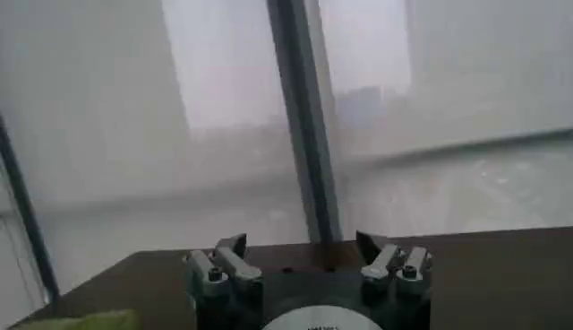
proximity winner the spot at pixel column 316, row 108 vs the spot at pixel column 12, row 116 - The spot at pixel column 316, row 108
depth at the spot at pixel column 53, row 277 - 115.1 cm
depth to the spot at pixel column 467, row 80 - 70.2 cm
